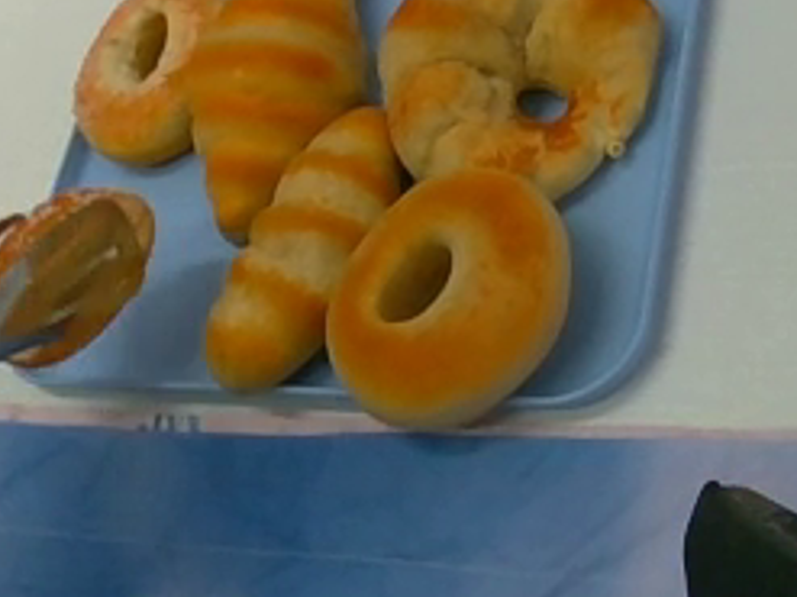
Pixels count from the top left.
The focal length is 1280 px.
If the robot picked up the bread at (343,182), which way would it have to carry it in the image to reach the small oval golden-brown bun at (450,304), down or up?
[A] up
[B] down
B
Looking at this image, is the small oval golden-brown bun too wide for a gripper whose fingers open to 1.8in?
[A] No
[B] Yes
B
